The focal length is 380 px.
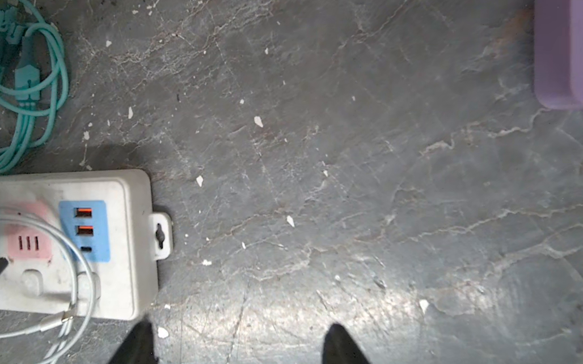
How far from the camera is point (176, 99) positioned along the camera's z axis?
0.22 meters

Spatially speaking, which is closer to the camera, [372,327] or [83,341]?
[372,327]

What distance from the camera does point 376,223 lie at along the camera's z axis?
0.22 m

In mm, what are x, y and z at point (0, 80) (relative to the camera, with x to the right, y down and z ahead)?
(-208, -67, 239)

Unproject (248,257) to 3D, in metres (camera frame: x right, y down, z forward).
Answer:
(-0.028, 0.041, 0.234)

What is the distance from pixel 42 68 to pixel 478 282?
29.0cm

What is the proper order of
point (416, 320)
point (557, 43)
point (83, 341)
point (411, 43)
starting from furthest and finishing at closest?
point (83, 341) > point (416, 320) > point (411, 43) > point (557, 43)

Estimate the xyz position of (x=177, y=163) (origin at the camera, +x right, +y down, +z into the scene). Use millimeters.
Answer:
(-72, -11, 231)

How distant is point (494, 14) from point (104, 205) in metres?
0.23

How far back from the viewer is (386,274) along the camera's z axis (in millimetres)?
223

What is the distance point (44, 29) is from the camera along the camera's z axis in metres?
0.22

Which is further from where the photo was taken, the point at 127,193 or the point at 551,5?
the point at 127,193

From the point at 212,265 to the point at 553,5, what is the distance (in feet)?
0.69

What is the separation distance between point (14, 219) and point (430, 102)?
249mm

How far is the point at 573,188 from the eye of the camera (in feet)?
0.66

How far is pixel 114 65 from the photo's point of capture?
22.6 centimetres

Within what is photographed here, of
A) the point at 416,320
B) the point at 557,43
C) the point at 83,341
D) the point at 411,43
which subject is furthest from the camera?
the point at 83,341

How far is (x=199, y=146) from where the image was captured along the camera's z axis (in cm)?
22.7

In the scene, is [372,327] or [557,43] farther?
[372,327]

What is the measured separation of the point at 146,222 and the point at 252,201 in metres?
0.07

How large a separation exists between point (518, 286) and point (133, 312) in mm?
201

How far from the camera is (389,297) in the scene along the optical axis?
0.23 meters

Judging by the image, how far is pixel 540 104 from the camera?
0.20 meters
